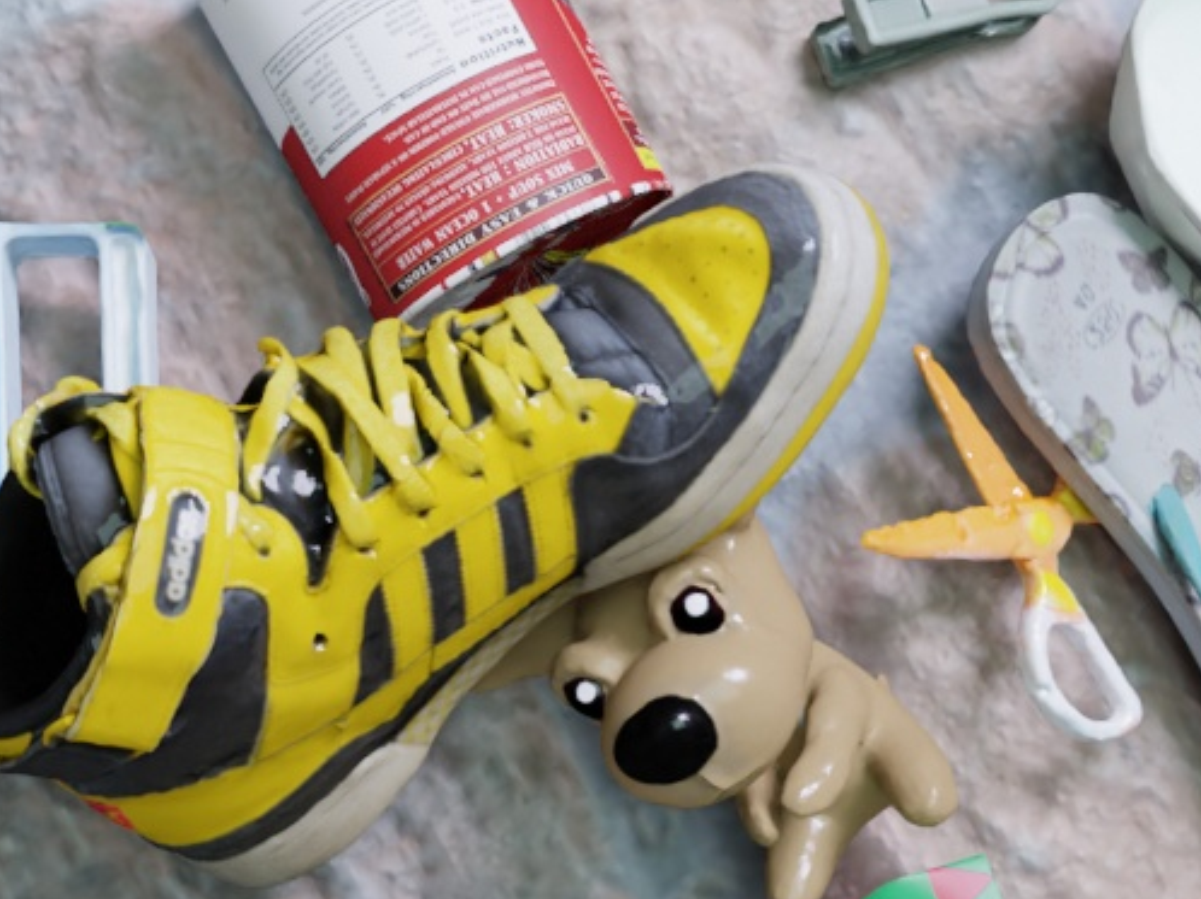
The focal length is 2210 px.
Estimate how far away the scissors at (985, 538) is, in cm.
61.9
